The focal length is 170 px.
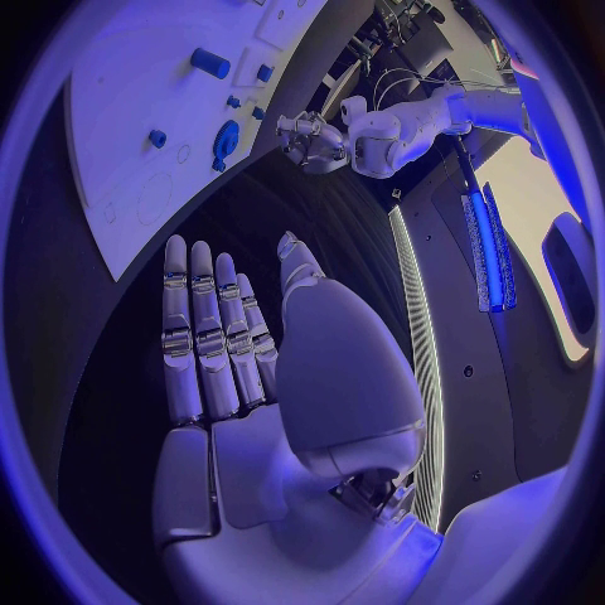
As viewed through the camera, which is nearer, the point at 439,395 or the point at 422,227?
the point at 439,395

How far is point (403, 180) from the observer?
2.263 metres

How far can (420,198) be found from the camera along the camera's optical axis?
1.990 m

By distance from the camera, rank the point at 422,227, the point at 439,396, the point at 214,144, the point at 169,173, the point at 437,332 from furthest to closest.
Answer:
the point at 422,227
the point at 437,332
the point at 439,396
the point at 214,144
the point at 169,173

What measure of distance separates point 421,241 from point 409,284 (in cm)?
54.9

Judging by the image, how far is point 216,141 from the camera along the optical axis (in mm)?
211

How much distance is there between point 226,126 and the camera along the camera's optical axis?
8.06 inches

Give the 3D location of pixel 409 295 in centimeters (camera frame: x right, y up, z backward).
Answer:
(112.7, 5.8, -151.1)

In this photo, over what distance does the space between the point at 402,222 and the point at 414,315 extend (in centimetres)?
141.6

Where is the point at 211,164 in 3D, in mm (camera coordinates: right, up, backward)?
(-157, 200, -244)

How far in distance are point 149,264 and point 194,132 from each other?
0.627 ft

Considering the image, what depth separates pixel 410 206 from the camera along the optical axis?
2.150 m

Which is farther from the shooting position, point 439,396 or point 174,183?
point 439,396

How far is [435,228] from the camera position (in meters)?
1.541

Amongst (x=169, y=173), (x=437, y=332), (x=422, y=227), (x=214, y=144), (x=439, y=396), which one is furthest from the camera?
(x=422, y=227)

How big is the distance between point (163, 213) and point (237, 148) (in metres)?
0.205

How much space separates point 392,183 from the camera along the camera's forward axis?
234.8 centimetres

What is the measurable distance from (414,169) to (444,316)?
2.225 metres

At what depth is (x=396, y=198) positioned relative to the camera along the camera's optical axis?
2444 millimetres

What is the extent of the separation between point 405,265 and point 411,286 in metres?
0.317

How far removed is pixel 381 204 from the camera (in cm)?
257.7

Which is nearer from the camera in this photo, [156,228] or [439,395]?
[156,228]

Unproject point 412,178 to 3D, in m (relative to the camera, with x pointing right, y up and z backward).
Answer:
(1.926, 1.676, -2.175)
